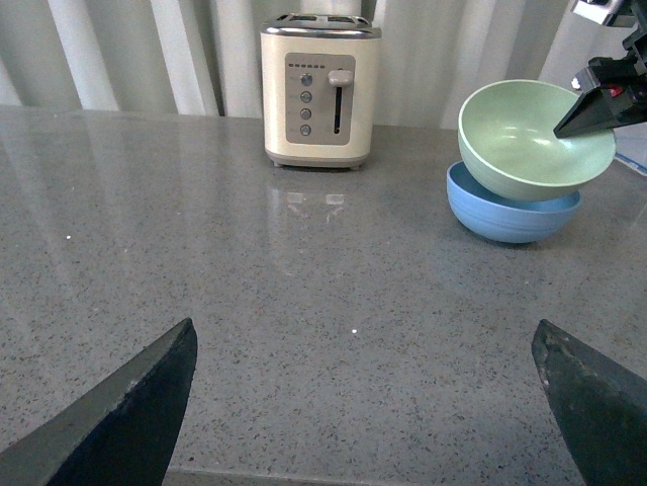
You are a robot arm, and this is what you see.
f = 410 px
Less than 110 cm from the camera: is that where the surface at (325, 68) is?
yes
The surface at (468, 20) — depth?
Somewhere near 67.0 cm.
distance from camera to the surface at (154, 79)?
The surface at (154, 79) sits about 79.1 cm away.
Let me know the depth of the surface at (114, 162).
Somewhere near 57.7 cm.
